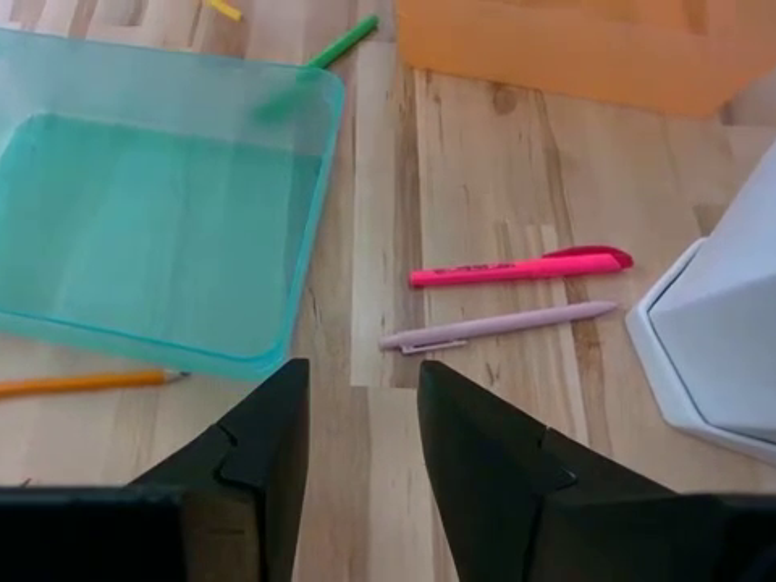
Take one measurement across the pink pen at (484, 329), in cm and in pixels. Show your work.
Actual span ~ 14.4 cm
Edge pixels: (380, 347), (613, 309)
Apparent span = sqrt((613 - 380)**2 + (347 - 309)**2) = 236 px
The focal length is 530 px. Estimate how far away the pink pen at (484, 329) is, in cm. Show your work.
Depth = focal length * actual span / apparent span = 530 * 14.4 / 236 = 32.3 cm
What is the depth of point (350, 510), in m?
0.276
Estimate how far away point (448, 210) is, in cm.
34.9
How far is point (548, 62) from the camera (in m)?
0.365
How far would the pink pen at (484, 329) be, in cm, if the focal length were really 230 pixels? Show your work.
Depth = focal length * actual span / apparent span = 230 * 14.4 / 236 = 14.0 cm
